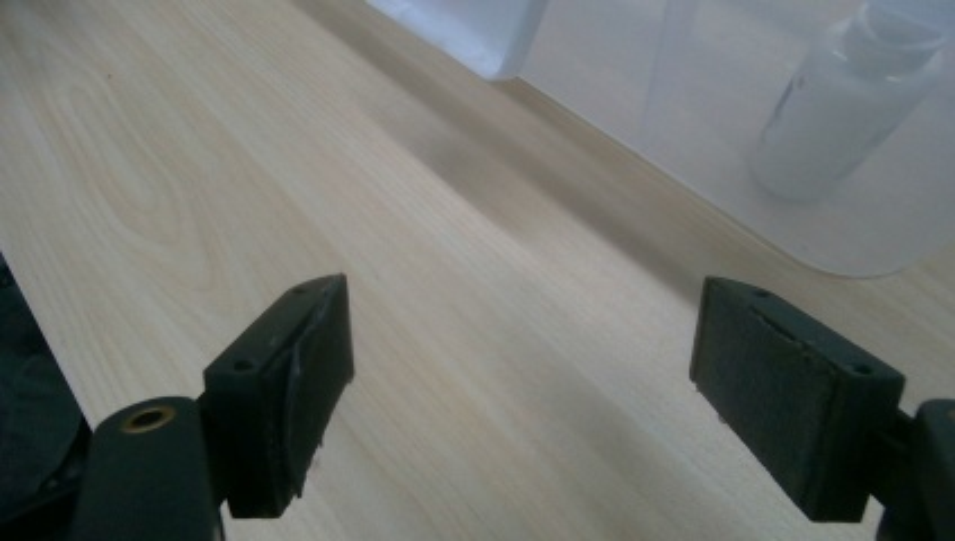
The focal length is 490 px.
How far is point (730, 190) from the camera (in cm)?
17.5
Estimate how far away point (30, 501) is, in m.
0.24
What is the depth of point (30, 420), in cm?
26.1
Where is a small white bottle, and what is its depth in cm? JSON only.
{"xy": [870, 71], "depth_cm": 12.3}
